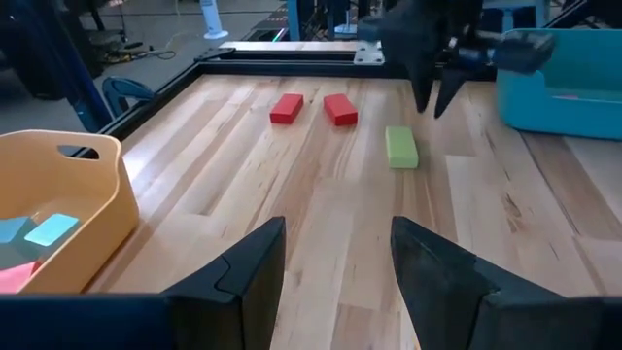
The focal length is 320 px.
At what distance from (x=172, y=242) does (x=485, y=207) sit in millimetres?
283

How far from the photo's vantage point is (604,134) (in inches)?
13.32

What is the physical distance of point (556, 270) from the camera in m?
0.231

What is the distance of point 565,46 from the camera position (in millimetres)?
402

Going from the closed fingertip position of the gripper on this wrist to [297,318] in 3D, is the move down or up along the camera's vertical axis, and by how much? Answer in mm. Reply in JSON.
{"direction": "down", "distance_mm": 79}

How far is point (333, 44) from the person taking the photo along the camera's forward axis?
0.631 meters

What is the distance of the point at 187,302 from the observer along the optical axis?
38mm

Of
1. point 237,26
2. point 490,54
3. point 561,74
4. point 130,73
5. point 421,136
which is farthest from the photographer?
point 237,26

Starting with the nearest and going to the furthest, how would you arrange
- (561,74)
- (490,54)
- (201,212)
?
(490,54)
(201,212)
(561,74)

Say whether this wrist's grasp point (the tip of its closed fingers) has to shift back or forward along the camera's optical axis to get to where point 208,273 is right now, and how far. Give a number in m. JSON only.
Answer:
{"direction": "back", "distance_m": 0.044}

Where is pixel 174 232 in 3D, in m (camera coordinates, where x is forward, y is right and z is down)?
(0.289, -0.128, 0.051)

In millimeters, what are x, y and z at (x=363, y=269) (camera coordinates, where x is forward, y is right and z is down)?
(245, 40, 71)

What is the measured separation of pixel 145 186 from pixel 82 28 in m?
3.704

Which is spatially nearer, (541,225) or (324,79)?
(541,225)

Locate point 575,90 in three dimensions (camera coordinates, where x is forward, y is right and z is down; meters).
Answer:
(0.424, 0.358, -0.118)

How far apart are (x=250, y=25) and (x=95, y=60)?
1.771 metres

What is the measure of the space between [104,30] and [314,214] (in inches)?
189.81

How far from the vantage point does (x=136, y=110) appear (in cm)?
45.5

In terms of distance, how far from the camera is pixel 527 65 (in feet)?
0.800

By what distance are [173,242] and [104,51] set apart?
4.015m

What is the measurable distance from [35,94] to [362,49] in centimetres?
332.1

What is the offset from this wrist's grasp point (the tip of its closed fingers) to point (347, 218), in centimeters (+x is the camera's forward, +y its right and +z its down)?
(17.8, 2.1, 1.8)

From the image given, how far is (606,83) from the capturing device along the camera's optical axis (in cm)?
41.0

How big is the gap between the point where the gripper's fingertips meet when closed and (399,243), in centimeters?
2.1

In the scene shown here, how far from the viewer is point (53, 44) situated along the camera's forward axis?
1.399 m

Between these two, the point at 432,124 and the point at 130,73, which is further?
the point at 130,73
